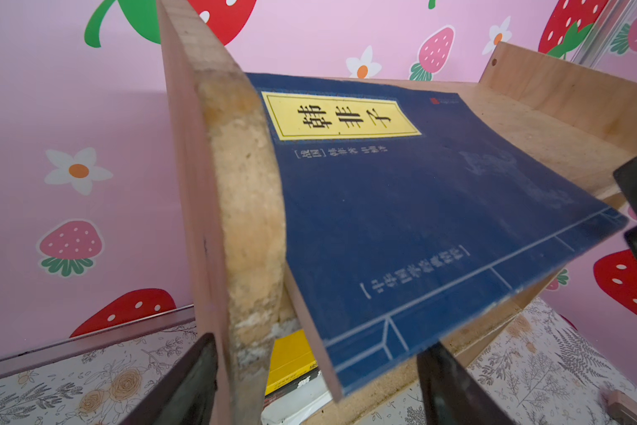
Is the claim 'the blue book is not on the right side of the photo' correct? No.
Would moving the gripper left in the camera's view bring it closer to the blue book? No.
